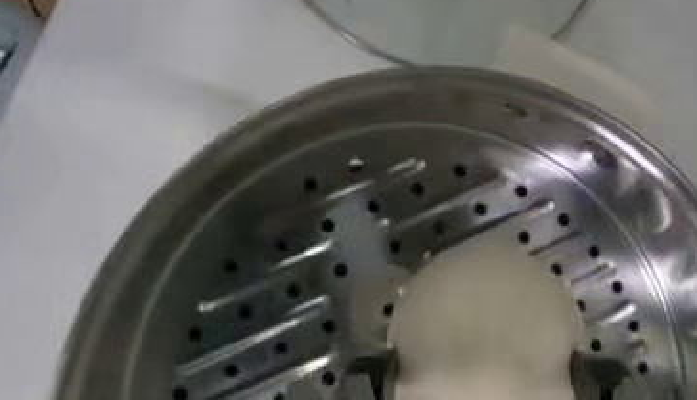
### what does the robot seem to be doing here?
it seems to be gripping a pale, rounded item over a metal steamer tray, either placing it or picking it up.

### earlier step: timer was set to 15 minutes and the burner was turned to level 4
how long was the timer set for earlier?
15 minutes

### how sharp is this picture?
pretty soft and a bit blurry

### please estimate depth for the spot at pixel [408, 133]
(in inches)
13.2 in.

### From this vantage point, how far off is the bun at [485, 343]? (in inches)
8.6 in.

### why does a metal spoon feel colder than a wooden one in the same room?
metal conducts heat away from your hand faster than wood does.

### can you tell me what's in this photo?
a shiny round metal pan with holes and raised ridges sits on a white surface, with a pale rounded item between two dark gripper fingers and part of a clear, round-rimmed object behind it.

